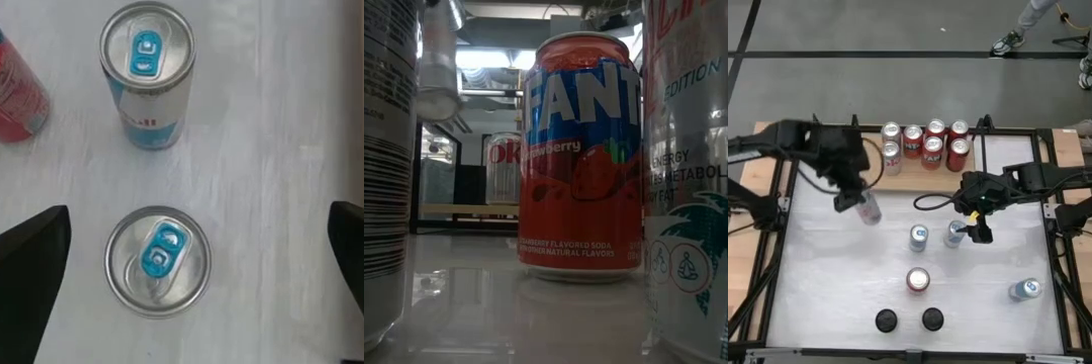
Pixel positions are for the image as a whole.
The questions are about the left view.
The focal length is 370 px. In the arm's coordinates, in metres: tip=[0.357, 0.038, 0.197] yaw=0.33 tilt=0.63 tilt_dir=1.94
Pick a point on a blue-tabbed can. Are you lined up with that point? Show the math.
Blue-tabbed can: at (156, 257)
Going straight down, the gripper lands at: (191, 243)
Offset right in the picture ≈ -0.016 m
Offset up in the picture ≈ -0.007 m
Picture right, in the arm's axes = (cos(yaw), sin(yaw)) = (cos(0.33), sin(0.33)) = (0.946, 0.324)
Picture up, in the arm's axes = (-sin(yaw), cos(yaw)) = (-0.324, 0.946)
Move = offset right × picture right + offset up × picture up = -0.016 × (0.946, 0.324) + (-0.007) × (-0.324, 0.946) = (-0.013, -0.012) m
Goal = tip + move = (0.357, 0.038) + (-0.013, -0.012) = (0.344, 0.026) m
Length of the move = √((-0.013)² + (-0.012)²) = 0.018 m
Lined up (within 0.02 m)? 0.018 < 0.02, so yes
